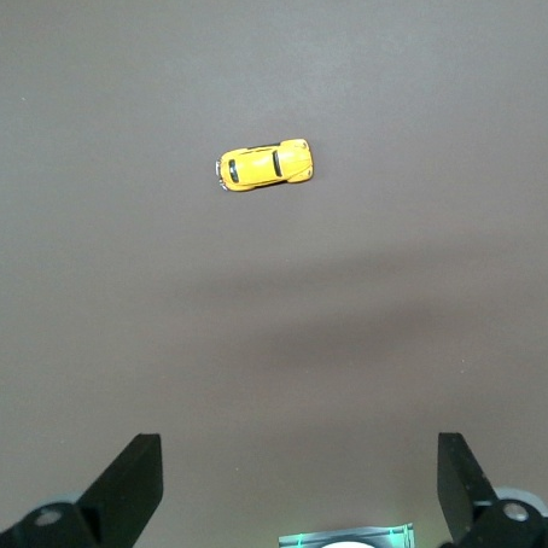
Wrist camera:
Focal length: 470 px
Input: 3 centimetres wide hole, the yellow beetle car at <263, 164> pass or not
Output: no
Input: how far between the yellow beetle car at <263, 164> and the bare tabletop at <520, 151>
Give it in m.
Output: 0.298 metres
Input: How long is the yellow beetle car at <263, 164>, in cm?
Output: 10.8 centimetres
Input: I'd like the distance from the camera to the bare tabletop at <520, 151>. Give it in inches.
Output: 21.4 inches
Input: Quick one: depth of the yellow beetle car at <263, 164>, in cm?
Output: 51.8 centimetres
